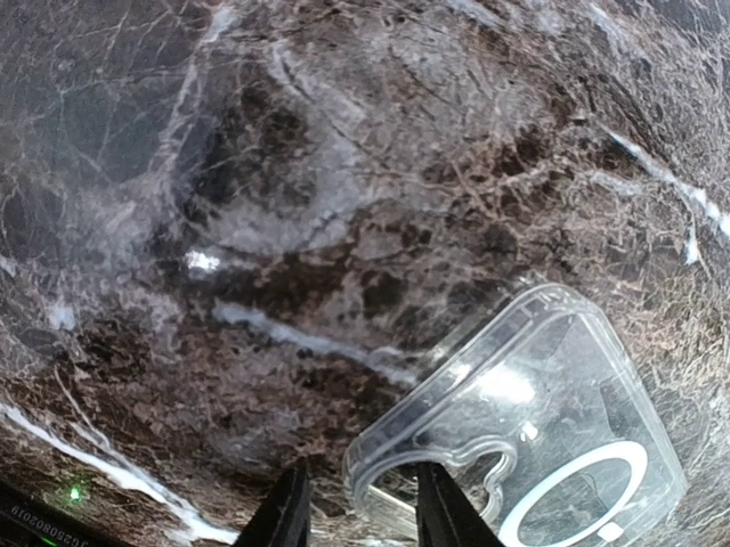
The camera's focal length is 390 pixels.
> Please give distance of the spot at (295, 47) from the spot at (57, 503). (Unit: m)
Just about 0.159 meters.
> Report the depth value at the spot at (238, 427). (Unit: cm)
8.6 centimeters.
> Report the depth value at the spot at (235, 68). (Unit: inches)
The spot at (235, 68) sits about 2.4 inches away.
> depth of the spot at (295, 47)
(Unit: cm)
Maybe 6.1 centimeters.
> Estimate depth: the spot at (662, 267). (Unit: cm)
Maybe 8.2 centimeters.
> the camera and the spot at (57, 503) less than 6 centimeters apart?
nope
